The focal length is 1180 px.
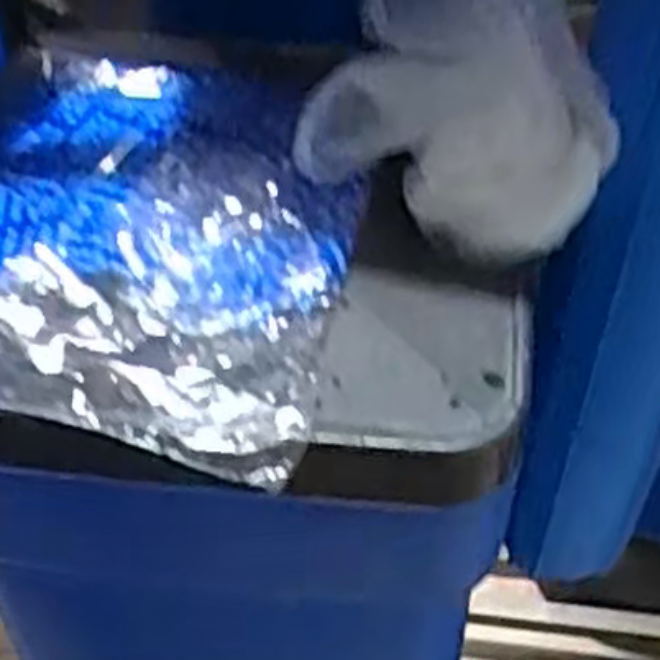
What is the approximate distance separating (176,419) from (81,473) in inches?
2.45

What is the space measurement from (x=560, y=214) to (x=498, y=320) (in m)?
0.060

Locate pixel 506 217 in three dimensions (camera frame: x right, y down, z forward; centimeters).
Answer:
(8.8, -5.5, 59.8)

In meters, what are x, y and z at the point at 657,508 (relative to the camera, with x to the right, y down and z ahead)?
(0.338, 0.184, 1.213)

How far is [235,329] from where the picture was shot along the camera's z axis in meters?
0.575

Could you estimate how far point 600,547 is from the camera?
84.2cm

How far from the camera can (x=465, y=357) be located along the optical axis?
0.571m

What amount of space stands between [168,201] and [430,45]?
15.9cm

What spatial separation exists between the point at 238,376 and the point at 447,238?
0.132 m

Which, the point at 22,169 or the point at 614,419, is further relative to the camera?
the point at 614,419

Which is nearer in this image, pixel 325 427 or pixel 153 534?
pixel 325 427

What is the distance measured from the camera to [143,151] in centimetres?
63.4

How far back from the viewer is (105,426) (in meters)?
0.523

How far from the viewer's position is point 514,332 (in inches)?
23.42

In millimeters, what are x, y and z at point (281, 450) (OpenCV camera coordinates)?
(-23, 56, 542)

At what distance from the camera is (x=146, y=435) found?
1.738 ft

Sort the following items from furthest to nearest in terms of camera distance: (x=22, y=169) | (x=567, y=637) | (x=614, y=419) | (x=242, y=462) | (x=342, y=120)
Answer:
(x=567, y=637) → (x=614, y=419) → (x=22, y=169) → (x=342, y=120) → (x=242, y=462)

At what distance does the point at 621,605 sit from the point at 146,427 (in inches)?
37.87

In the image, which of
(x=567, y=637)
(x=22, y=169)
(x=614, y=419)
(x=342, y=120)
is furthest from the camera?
(x=567, y=637)

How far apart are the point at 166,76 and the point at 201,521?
0.854 feet

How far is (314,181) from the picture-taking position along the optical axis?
61.6 centimetres

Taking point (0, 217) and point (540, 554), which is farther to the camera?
point (540, 554)

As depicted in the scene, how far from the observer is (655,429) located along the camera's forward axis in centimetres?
77.1
